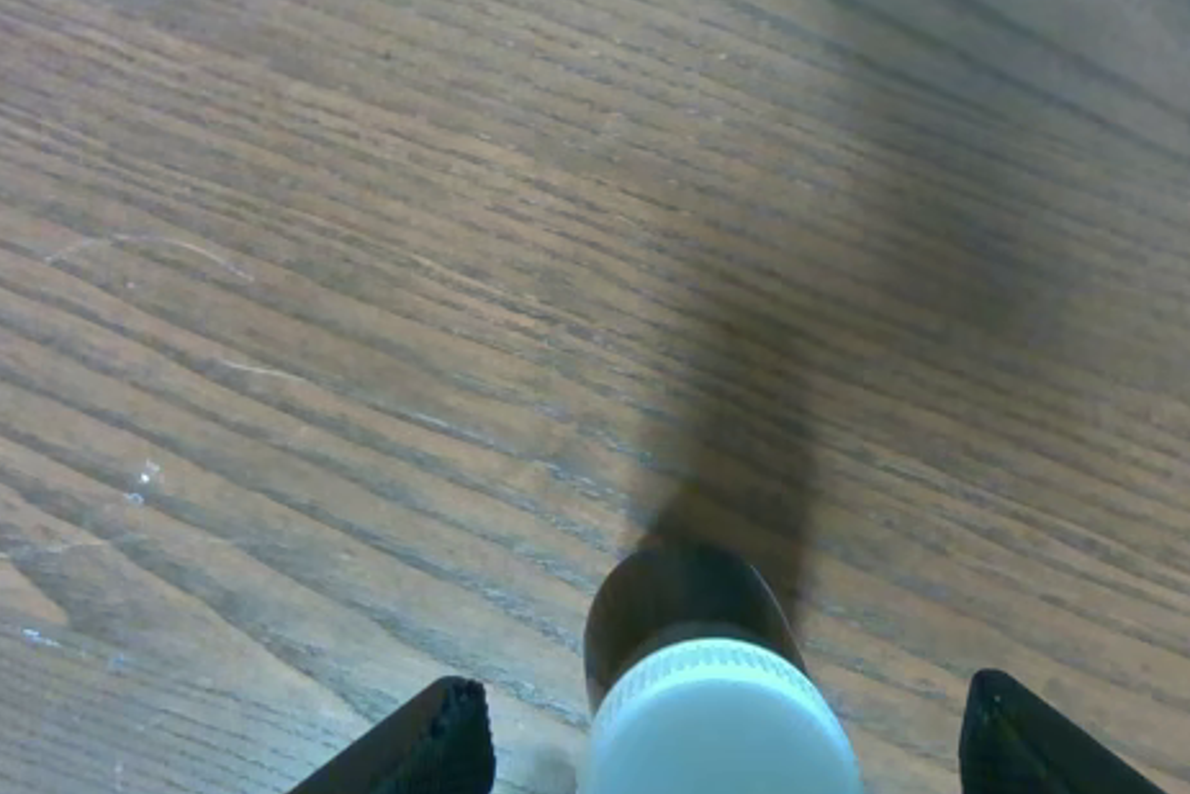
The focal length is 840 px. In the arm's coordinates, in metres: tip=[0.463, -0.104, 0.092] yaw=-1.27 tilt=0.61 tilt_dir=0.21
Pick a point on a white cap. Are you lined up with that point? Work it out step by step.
White cap: pixel (718, 777)
Where the gripper would land if lowered straight down: (697, 717)
Error right in the picture ≈ 0.001 m
Error up in the picture ≈ -0.003 m
Picture right, in the arm's axes = (cos(yaw), sin(yaw)) = (cos(-1.27), sin(-1.27)) = (0.296, -0.955)
Picture up, in the arm's axes = (-sin(yaw), cos(yaw)) = (0.955, 0.296)
Move = error right × picture right + error up × picture up = 0.001 × (0.296, -0.955) + (-0.003) × (0.955, 0.296) = (-0.003, -0.002) m
Target = tip + move = (0.463, -0.104) + (-0.003, -0.002) = (0.460, -0.106) m
Distance to move = √((-0.003)² + (-0.002)²) = 0.004 m
Lined up (within 0.02 m)? 0.004 < 0.02, so yes
